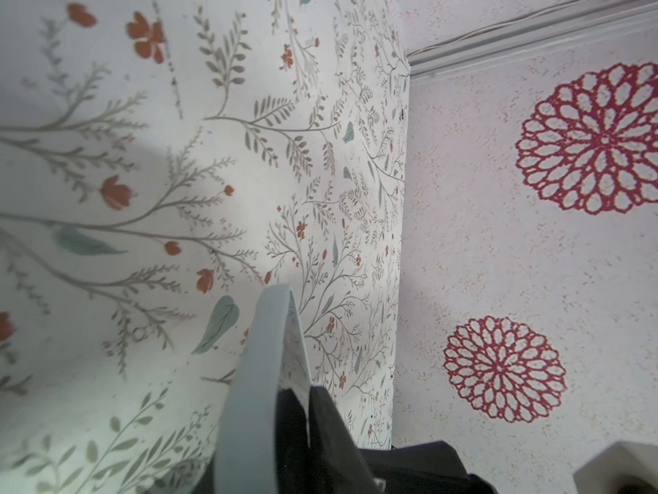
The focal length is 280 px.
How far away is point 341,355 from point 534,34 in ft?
1.901

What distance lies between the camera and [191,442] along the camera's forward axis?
131mm

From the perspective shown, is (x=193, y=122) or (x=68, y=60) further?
(x=193, y=122)

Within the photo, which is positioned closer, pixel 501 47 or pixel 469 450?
pixel 501 47

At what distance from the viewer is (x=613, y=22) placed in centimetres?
48.8

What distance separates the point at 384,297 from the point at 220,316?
343 millimetres

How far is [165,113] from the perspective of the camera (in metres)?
0.110

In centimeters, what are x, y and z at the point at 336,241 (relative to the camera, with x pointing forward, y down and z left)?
(27.8, -0.5, -0.5)

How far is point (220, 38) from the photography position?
13.5cm

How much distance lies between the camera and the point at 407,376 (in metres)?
0.614

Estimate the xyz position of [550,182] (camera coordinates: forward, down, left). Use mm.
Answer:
(526, -101, -360)

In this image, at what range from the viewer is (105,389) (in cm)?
9.3

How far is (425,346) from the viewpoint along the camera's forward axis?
602 millimetres

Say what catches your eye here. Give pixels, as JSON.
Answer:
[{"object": "case", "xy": [255, 375]}]

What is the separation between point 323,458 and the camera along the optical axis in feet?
0.207

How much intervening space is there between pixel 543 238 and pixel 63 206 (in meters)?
0.631

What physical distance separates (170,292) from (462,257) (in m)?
0.562

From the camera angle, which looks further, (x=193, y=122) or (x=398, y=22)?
(x=398, y=22)
